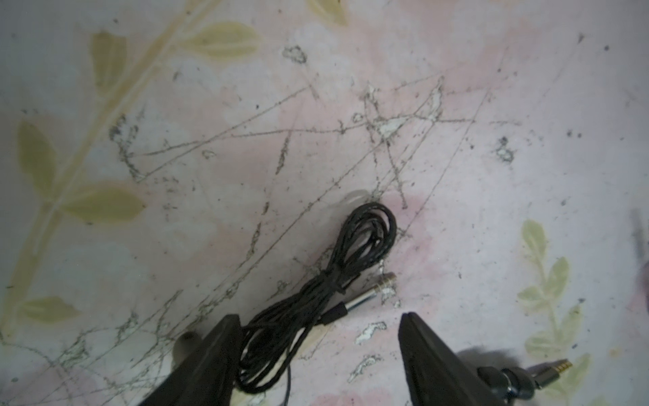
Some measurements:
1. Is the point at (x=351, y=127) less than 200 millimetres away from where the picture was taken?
Yes
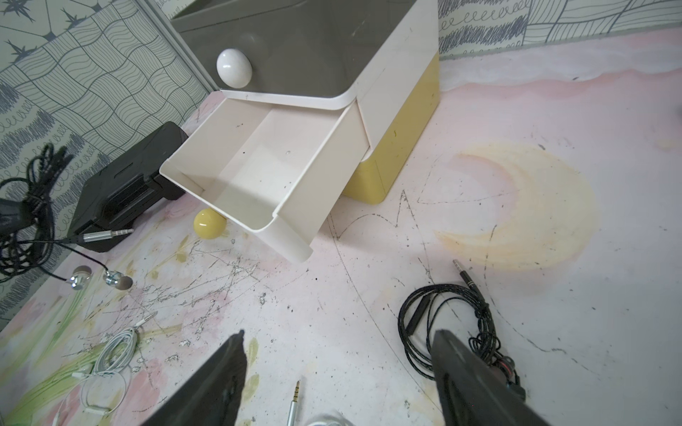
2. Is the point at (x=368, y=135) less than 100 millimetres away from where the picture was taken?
No
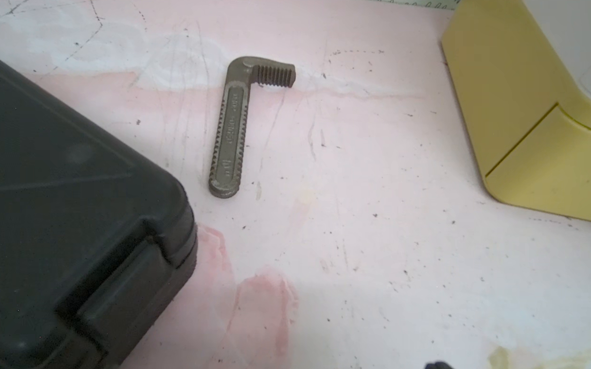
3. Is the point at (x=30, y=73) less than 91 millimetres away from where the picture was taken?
No
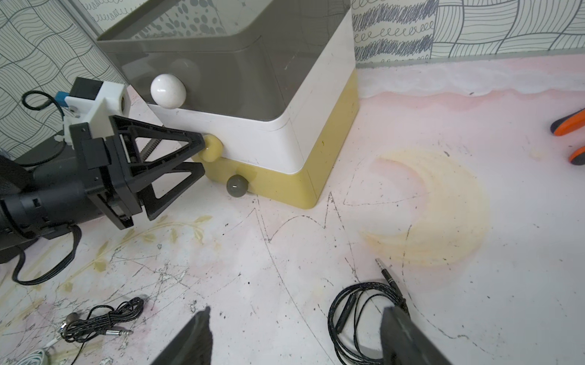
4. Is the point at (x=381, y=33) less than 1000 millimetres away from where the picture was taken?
Yes
